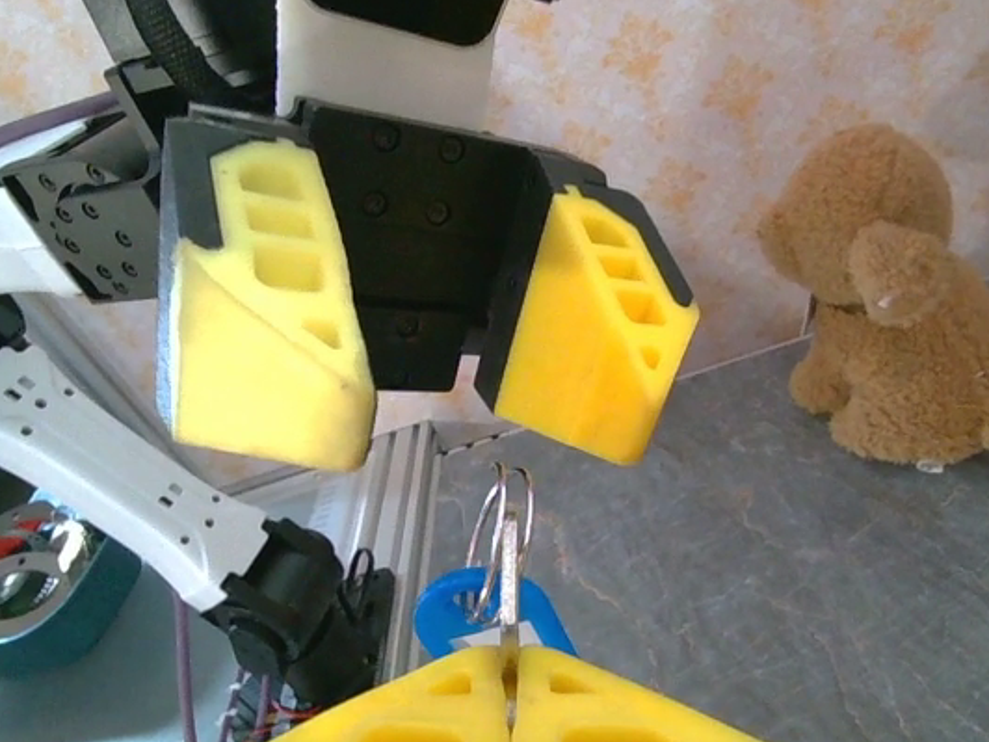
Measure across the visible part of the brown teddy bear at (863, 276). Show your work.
True span ≈ 22.6 cm
Endpoints: (805, 162), (957, 460)
Apparent span = √((957 - 805)² + (460 - 162)²) = 335 px
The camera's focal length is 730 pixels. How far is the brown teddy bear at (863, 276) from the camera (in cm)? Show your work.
Depth = focal length · true span / apparent span = 730 · 22.6 / 335 = 49.2 cm
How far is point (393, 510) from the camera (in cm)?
71.8
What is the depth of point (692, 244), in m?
0.699
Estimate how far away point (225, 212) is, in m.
0.115
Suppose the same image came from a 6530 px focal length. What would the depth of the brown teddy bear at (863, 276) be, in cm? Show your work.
Depth = focal length · true span / apparent span = 6530 · 22.6 / 335 = 440.5 cm
